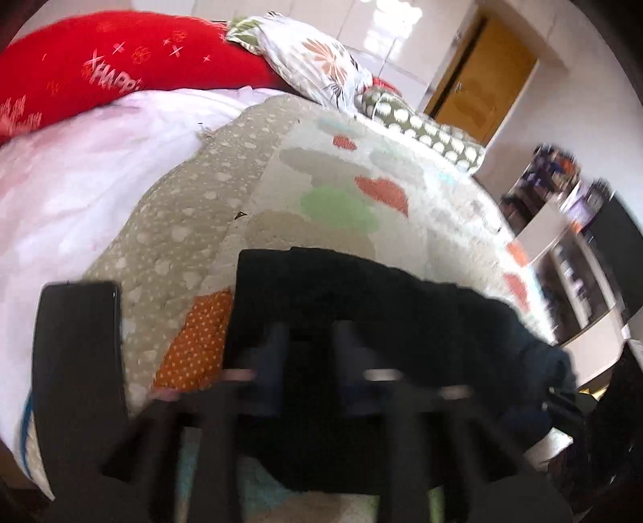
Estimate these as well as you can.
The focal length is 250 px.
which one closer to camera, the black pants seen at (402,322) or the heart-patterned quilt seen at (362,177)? The nearer to the camera, of the black pants seen at (402,322) and the heart-patterned quilt seen at (362,177), is the black pants.
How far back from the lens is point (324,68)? Relative to the camera, point (324,68) sits at a depth of 476 millimeters.
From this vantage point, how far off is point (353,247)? From where the picture was taken, point (353,247) is about 245 millimeters away.
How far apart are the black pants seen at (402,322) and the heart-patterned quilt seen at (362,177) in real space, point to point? Taking depth into account, the black pants seen at (402,322) and the heart-patterned quilt seen at (362,177) are 252 millimeters apart.
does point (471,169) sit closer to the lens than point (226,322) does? No.
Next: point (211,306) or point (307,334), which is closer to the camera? From the camera's viewpoint, the closer of point (211,306) and point (307,334) is point (307,334).
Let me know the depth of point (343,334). The image puts point (343,334) at a depth of 101 millimeters.
